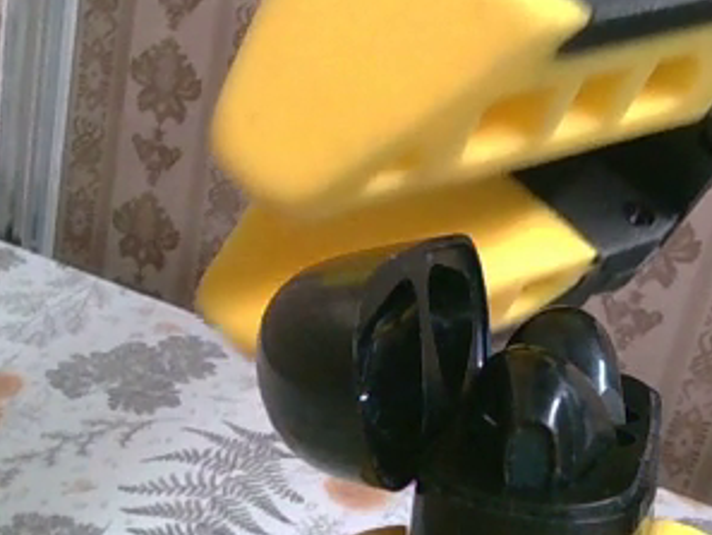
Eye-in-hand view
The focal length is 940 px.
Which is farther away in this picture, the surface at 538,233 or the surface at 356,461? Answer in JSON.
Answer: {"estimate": "surface at 538,233"}
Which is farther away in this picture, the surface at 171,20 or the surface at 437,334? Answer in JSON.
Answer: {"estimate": "surface at 171,20"}
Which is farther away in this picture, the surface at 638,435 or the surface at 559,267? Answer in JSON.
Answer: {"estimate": "surface at 559,267"}
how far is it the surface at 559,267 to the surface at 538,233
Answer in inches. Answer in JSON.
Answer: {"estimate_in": 0.3}
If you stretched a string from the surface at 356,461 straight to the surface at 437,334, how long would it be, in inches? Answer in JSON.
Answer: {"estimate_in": 0.6}
